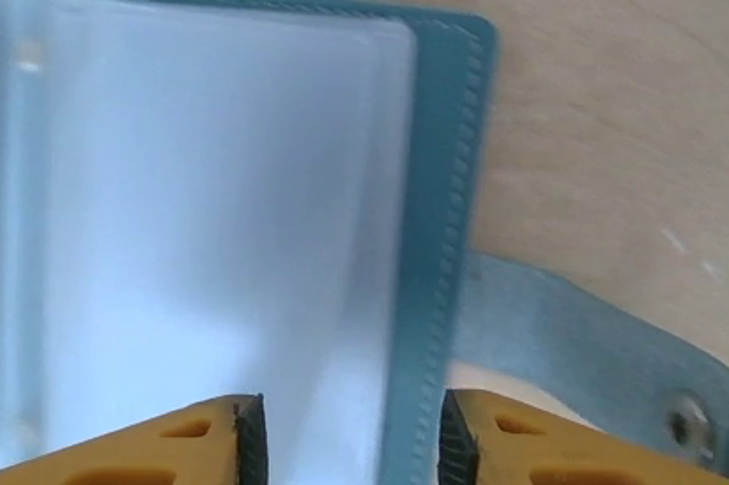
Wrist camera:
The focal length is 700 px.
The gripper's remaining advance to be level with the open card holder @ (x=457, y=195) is 3.9 cm.
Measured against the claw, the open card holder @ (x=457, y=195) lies right.
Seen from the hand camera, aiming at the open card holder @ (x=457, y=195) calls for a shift up.
